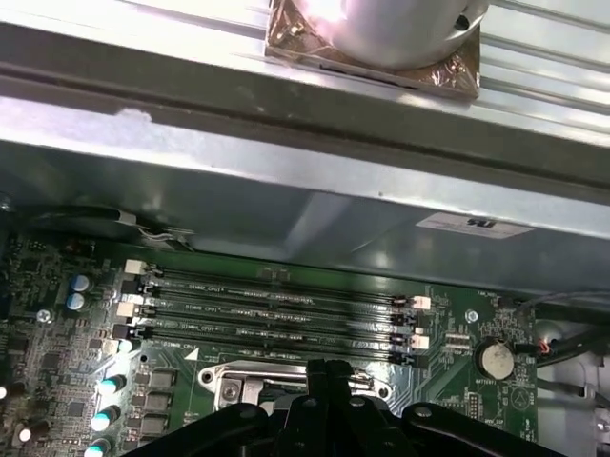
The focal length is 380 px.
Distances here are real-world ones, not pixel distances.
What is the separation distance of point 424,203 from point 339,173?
0.052ft

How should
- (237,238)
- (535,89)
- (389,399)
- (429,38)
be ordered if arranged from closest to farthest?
(237,238) < (389,399) < (429,38) < (535,89)

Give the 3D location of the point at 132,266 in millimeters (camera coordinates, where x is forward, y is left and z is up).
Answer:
(179, 81, -16)

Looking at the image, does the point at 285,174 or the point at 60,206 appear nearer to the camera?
the point at 285,174

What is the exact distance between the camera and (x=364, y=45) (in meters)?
0.250

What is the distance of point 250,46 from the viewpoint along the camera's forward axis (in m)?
0.261

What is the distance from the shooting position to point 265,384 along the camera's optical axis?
0.627ft

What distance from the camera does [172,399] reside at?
7.33 inches

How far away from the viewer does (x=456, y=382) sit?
0.213 metres

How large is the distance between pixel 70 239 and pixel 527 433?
273 mm

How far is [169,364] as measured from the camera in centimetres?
18.9

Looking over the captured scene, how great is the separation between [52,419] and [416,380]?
0.184 meters

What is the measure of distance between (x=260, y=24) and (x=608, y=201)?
0.838 feet

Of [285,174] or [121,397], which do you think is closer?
[285,174]

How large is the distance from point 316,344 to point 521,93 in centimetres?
25.0

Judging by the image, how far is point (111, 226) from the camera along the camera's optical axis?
0.168 meters

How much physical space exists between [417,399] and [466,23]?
24.2cm

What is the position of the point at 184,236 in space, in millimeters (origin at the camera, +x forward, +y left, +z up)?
(180, 56, -2)

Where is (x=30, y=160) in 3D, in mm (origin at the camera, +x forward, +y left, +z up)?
(106, 77, 21)

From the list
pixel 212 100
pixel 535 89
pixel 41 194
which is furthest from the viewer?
pixel 535 89

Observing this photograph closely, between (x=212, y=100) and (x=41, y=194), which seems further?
(x=41, y=194)

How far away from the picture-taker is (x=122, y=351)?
18.3 cm

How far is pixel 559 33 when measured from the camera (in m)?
0.308
